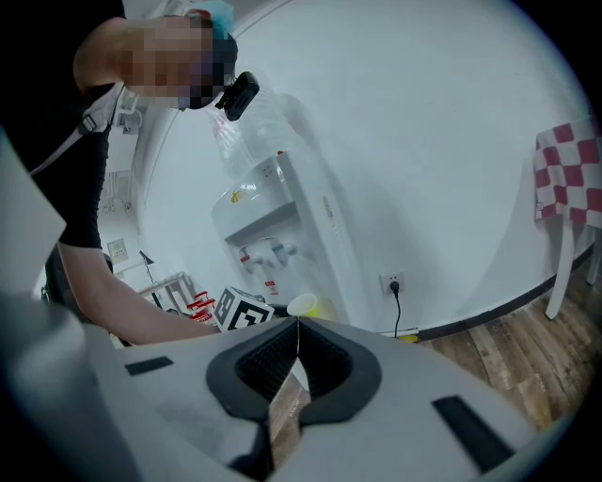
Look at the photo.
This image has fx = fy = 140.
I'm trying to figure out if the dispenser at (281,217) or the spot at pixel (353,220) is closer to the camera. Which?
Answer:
The dispenser at (281,217)
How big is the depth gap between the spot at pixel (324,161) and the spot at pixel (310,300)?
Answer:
13.9 cm
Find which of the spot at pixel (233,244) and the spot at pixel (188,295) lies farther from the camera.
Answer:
The spot at pixel (188,295)
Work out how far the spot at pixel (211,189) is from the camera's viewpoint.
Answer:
73.1 cm
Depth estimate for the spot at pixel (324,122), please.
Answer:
40.6 cm
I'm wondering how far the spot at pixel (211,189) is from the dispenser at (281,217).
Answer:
70.9 cm
